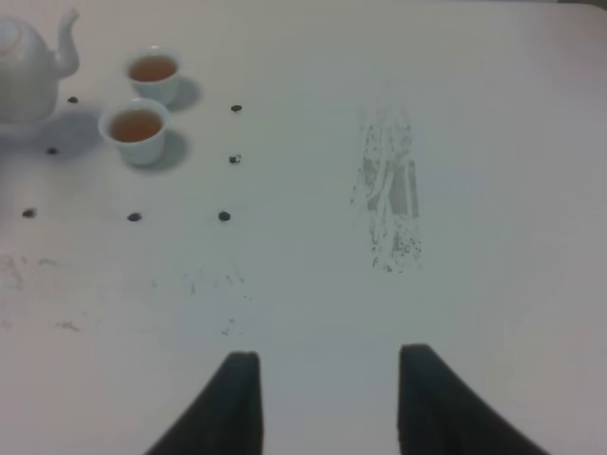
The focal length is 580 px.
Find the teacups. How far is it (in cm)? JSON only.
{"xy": [137, 126], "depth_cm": 50.8}
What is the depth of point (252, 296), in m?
0.43
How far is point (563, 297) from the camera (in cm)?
43.1
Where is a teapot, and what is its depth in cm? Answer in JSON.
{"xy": [24, 69], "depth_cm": 45.0}
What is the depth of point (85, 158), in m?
0.52
